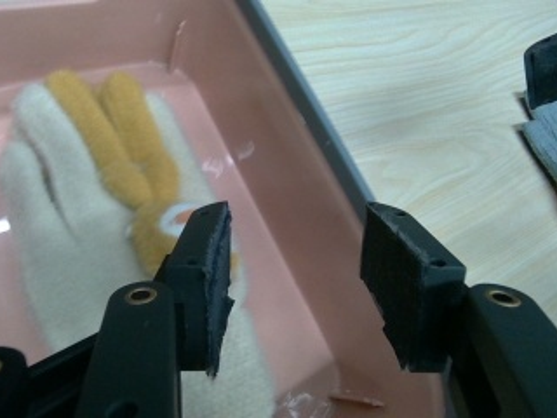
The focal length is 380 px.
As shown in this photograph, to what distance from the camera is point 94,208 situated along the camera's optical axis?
171 mm

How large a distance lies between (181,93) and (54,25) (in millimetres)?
81

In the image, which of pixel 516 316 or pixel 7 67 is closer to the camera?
pixel 516 316

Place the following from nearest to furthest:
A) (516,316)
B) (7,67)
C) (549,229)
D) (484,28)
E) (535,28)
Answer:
(516,316), (7,67), (549,229), (484,28), (535,28)

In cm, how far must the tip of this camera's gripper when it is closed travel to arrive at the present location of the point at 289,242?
11.1

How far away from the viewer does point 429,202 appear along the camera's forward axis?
30.1 centimetres

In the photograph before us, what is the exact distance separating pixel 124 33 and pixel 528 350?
24.1 centimetres

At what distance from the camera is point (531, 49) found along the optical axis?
0.476ft

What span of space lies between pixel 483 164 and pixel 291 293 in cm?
22.4

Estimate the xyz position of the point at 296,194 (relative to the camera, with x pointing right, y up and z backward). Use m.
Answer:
(0.009, 0.008, -0.202)

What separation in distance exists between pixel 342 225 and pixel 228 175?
3.65 inches

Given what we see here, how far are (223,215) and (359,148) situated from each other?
0.218 meters

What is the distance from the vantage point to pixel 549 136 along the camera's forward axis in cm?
37.5

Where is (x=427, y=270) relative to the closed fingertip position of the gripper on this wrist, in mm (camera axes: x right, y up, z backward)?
(23, -4, 42)

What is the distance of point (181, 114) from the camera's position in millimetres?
246

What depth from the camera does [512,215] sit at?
0.330m

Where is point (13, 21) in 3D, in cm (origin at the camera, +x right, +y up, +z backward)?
(-13.2, 9.3, -18.2)

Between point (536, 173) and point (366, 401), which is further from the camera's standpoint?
point (536, 173)

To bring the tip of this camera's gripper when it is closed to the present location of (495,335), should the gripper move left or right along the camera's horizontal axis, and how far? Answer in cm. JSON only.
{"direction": "right", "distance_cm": 2.8}

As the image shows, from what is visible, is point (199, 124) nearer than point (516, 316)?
No

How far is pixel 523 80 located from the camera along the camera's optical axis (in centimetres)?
41.3

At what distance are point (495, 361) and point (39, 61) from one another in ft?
0.819

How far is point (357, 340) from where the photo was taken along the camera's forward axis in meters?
0.199

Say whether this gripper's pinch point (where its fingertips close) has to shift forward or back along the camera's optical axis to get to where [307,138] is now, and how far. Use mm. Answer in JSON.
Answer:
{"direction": "forward", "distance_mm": 67}

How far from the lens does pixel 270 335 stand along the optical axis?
21.8 cm

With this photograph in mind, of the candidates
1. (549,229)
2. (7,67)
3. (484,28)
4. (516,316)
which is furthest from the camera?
(484,28)

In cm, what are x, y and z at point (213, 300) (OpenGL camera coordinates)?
(-1.3, -1.9, -7.7)
